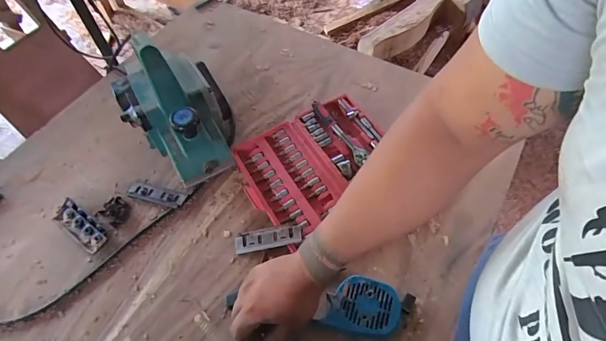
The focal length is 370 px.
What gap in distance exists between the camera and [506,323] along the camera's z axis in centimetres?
31.1

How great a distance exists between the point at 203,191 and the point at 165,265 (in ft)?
0.468

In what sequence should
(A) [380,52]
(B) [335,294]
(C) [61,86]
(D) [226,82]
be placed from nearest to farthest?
(B) [335,294], (D) [226,82], (A) [380,52], (C) [61,86]

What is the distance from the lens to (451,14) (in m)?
1.477

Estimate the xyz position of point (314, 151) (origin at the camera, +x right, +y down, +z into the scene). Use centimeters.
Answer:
(2.1, -3.6, 68.2)

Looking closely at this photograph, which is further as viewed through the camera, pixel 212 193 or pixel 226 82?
pixel 226 82

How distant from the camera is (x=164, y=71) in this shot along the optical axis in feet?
2.056

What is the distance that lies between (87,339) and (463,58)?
61.2cm

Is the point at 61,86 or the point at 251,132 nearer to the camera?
the point at 251,132

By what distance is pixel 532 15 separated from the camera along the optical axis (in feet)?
0.779

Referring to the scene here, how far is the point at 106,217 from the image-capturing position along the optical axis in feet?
2.105

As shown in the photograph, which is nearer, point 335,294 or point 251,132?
point 335,294

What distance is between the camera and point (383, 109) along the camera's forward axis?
76.4cm

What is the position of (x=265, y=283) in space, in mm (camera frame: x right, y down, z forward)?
(-47, 144, 473)

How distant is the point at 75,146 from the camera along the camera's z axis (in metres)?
0.731

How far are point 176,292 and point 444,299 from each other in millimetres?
403

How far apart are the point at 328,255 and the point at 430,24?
125.7 centimetres

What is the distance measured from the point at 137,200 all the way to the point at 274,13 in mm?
1313

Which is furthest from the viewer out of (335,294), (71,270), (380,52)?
(380,52)

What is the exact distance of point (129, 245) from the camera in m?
0.616

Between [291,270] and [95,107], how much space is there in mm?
607

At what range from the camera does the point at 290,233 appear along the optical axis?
23.32 inches

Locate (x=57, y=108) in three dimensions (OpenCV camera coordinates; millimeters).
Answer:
(-1206, -305, 1819)
